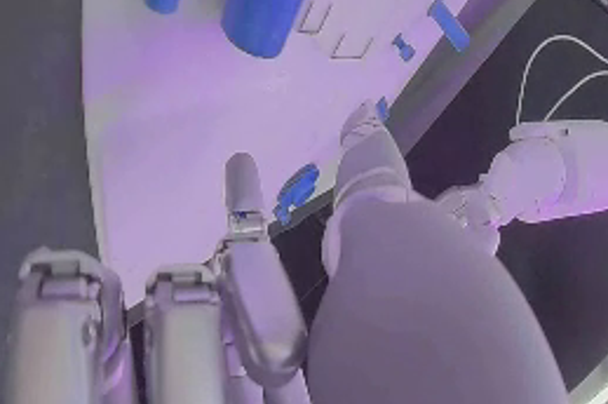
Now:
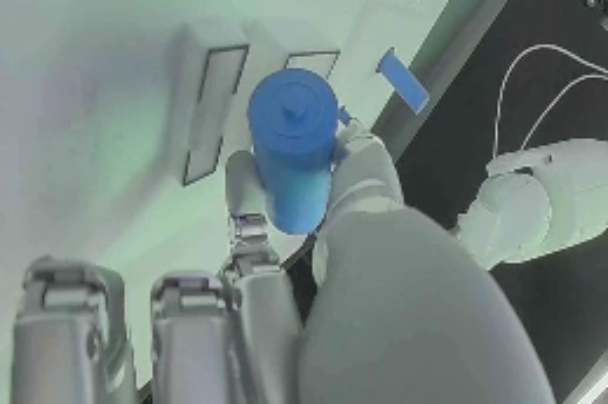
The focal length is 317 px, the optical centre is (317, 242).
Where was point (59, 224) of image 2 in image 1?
[214, 19]
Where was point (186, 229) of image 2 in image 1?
[277, 90]
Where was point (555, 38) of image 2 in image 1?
[577, 34]
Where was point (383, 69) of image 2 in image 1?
[434, 13]
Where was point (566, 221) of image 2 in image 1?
[579, 188]
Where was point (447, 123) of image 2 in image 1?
[473, 102]
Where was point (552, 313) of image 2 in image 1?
[558, 306]
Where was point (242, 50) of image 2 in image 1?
out of view
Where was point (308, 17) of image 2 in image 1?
out of view
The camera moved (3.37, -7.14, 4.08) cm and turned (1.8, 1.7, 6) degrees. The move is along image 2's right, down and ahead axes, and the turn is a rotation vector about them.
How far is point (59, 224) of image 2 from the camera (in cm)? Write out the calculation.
Match in image 1: (214, 19)
Lens distortion: too large to triangulate
Depth ≈ 9.6 cm
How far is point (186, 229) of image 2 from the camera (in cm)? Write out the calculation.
Match in image 1: (277, 90)
Lens distortion: too large to triangulate
Depth ≈ 18.1 cm
